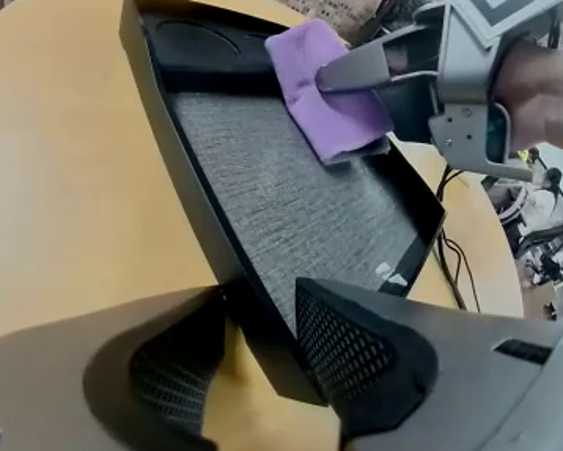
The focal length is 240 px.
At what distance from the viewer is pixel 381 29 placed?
171.1cm

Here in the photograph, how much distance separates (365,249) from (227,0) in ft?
1.643

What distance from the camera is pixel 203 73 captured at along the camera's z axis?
0.148 meters

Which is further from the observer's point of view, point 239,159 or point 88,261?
point 239,159

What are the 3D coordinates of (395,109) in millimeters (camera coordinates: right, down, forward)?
(100, -94, 177)

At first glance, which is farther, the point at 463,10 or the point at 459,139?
the point at 459,139

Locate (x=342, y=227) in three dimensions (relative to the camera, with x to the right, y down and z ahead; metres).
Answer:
(0.040, 0.002, 0.158)

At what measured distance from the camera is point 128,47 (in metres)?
0.132

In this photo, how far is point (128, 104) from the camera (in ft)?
0.420

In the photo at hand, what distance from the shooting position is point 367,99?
0.581 feet

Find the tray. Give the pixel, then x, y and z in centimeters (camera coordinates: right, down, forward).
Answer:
(266, 172), at (-0.9, -3.3, 14.5)

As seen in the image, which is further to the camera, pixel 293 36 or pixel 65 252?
pixel 293 36

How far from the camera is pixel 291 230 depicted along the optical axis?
14.2cm

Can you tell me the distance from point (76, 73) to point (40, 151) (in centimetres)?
7.7

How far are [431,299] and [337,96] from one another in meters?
0.202

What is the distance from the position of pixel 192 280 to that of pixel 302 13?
2.762 meters

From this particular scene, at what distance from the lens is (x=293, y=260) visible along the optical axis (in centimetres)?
13.8

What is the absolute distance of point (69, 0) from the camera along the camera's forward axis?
0.427 feet
